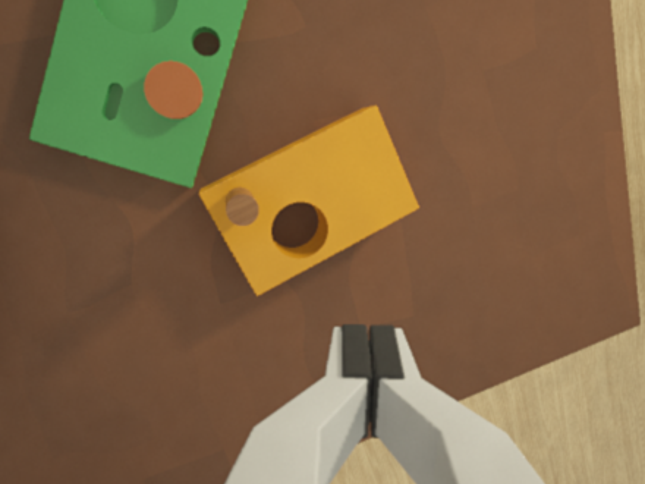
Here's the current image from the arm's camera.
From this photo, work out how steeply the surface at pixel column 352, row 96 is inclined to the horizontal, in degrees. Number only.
0
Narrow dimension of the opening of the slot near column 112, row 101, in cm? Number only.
0.8
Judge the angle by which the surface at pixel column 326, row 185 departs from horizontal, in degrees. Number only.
0
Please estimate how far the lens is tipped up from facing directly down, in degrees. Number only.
18
